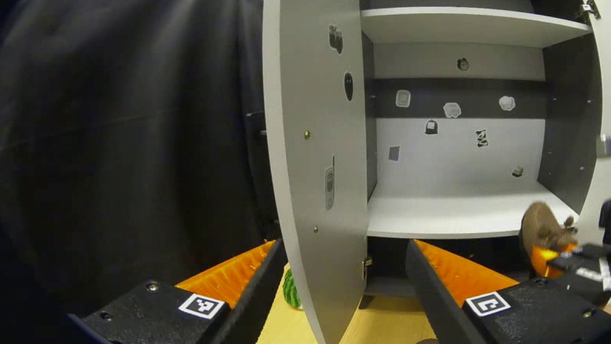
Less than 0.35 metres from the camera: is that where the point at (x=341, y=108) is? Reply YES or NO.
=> YES
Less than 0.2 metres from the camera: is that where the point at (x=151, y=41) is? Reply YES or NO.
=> NO
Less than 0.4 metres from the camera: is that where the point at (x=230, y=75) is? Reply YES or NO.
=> NO
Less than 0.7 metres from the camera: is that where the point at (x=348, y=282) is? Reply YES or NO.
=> YES
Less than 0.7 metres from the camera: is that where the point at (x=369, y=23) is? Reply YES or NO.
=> YES
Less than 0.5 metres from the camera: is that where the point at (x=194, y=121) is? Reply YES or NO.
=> NO
